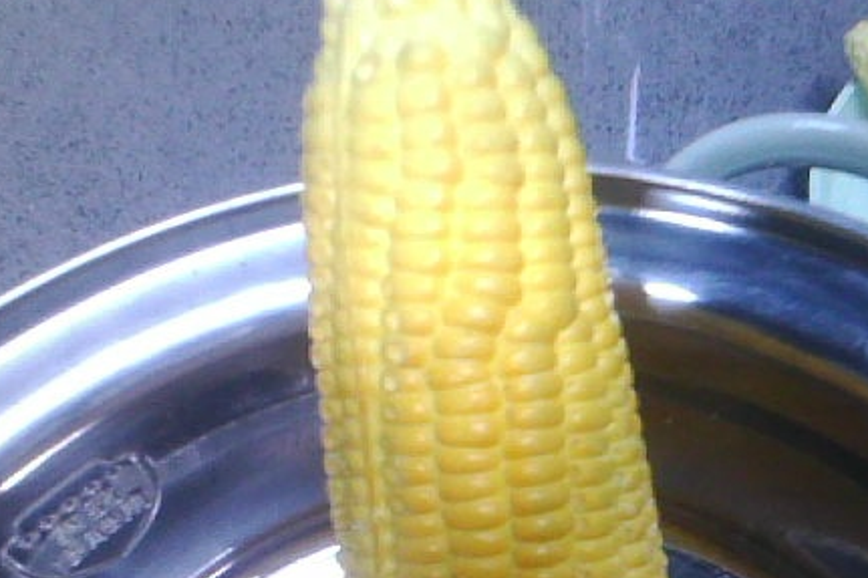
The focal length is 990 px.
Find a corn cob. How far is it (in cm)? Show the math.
Pixel: (496, 526)
Edges: (329, 480), (640, 437)
Apparent size = √((640 - 329)² + (480 - 437)²) = 314 px
Real size ≈ 4.0 cm
Distance = focal length × real size / apparent size = 990 × 4.0 / 314 = 12.6 cm
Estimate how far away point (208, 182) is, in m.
0.353
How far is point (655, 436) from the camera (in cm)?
18.7
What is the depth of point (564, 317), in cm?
11.7
